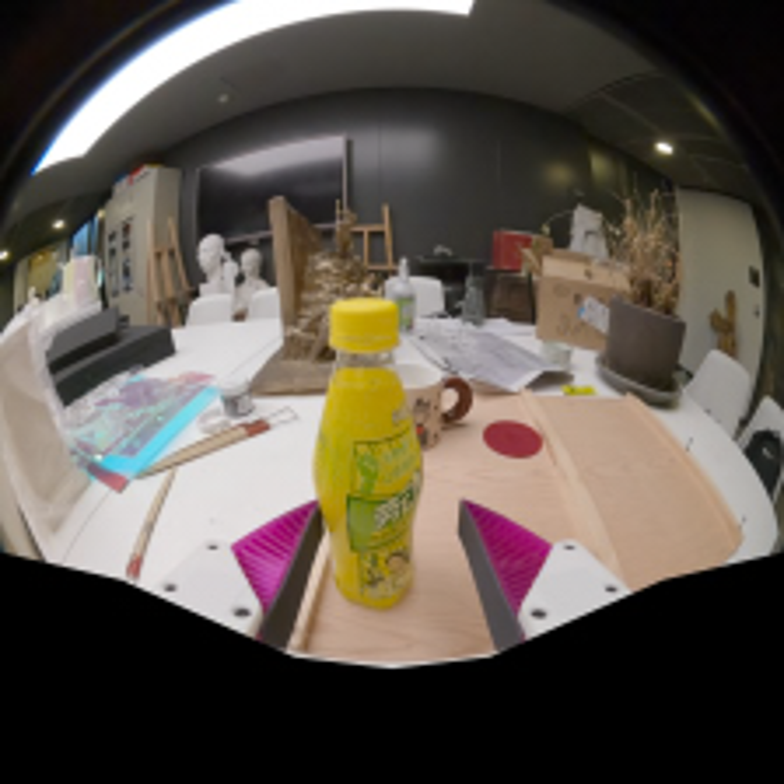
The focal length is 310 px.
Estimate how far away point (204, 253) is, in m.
1.972
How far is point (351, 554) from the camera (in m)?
0.168
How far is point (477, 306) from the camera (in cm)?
97.6
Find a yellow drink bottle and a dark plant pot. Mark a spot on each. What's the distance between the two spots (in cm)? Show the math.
Yellow drink bottle: at (369, 460), depth ≈ 13.9 cm
Dark plant pot: at (642, 348), depth ≈ 49.4 cm
Difference in the image plane ≈ 57.1 cm
Depth difference = 49.4 − 13.9 = 35.5 cm
Distance = √(difference in the image plane² + depth difference²) = √(57.1² + 35.5²) = 67.2 cm
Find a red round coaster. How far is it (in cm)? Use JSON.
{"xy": [509, 439], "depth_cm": 41.9}
